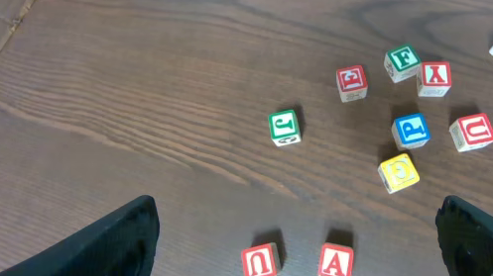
**Question:** Judging by the picture, is the gripper right of the yellow-topped cube near 397,170 or left of it?
**Answer:** Left.

**Question:** Along the horizontal axis of the image, is the yellow-topped cube near 397,170 left or right of the green-lettered cube near 283,120?
**Answer:** Right.

**Question:** I need the image direction: is the green-lettered cube near 283,120 up or down from the yellow-topped cube near 397,170 in this shot?
**Answer:** Up.

